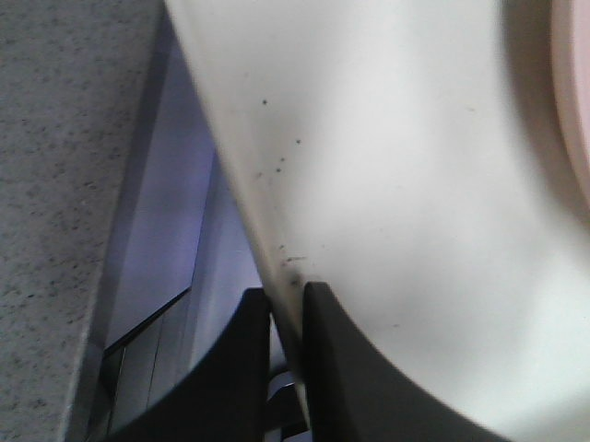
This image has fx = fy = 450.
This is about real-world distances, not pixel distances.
What's the length of the vector from the point at <308, 142> to the point at <364, 329>? Answer in a sentence.
A string stretched from the point at <308, 142> to the point at <364, 329> would measure 5.8 centimeters.
What distance is the point at <536, 182> from the camera at? Answer in a sentence.
From the lens, the point at <536, 182> is about 13.6 centimeters away.
What's the camera depth reading for the point at <424, 181>? Answer in a sentence.
In this image, the depth of the point at <424, 181> is roughly 13.2 centimeters.
What's the depth to the point at <308, 142>? Answer in a sentence.
As far as I can tell, the point at <308, 142> is 12.8 centimeters from the camera.
what is distance of the point at <480, 128> to the camera
Answer in a sentence.
Looking through the camera, the point at <480, 128> is about 13.3 centimeters away.
